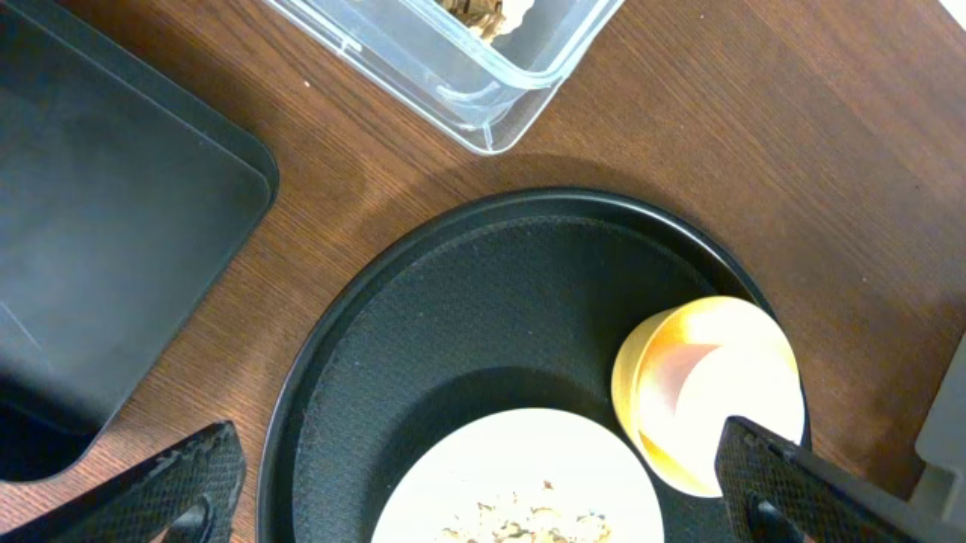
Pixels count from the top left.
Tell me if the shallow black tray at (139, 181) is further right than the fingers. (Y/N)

N

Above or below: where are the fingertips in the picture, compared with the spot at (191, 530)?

above

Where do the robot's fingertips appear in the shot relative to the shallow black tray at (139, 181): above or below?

below

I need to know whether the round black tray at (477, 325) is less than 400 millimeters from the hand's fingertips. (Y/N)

Y

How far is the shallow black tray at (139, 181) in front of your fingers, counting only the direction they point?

around 18.4 centimeters

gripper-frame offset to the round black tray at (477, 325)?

0.4 centimeters to the left; 9.2 centimeters down; 19.0 centimeters forward

